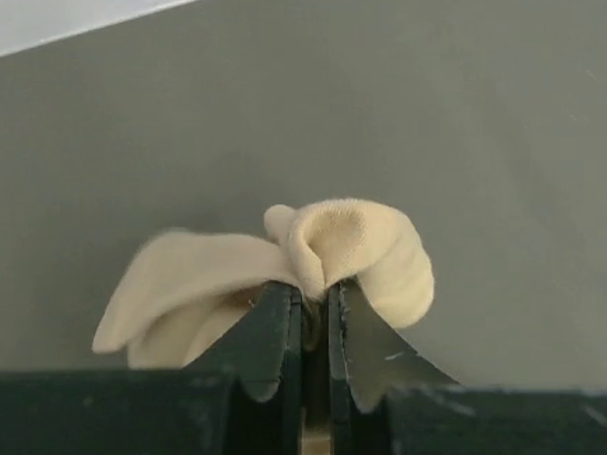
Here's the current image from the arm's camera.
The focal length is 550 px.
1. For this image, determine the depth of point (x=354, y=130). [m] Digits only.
0.364
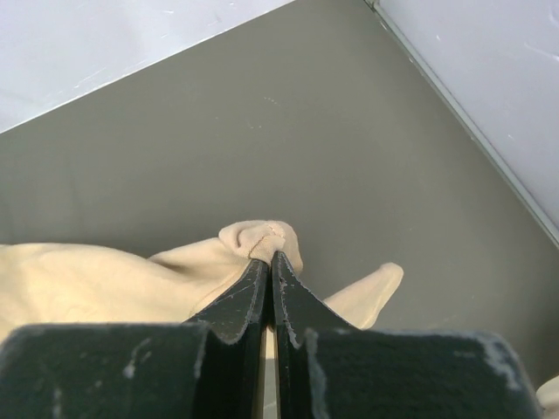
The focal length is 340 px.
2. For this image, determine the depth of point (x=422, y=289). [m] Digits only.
0.392
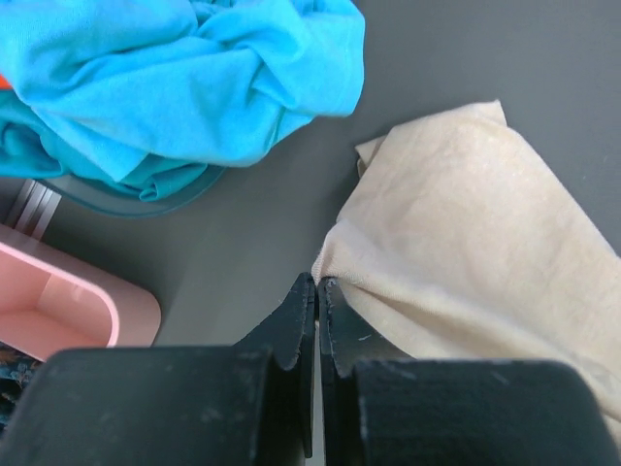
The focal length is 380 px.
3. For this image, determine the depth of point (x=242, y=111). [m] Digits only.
0.214
